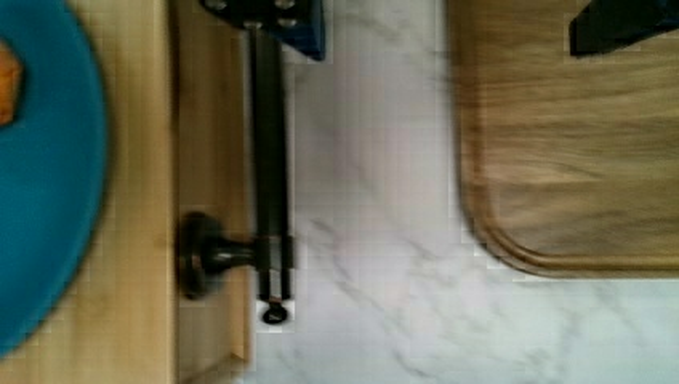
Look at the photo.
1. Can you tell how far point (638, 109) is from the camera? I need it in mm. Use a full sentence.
The distance from the camera to point (638, 109) is 339 mm.
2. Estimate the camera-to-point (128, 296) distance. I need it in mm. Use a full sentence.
Point (128, 296) has a depth from the camera of 249 mm.
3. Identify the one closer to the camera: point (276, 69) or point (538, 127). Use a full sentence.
For point (276, 69) versus point (538, 127), closer to the camera is point (276, 69).
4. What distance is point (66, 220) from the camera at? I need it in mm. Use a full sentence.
The estimated depth of point (66, 220) from the camera is 241 mm.
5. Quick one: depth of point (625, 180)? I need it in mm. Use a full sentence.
Point (625, 180) appears at a camera distance of 336 mm.
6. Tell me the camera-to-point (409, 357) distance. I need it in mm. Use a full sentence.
The camera sees point (409, 357) at a depth of 355 mm.
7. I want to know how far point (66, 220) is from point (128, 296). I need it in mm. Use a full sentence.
The segment joining point (66, 220) and point (128, 296) has a length of 48 mm.
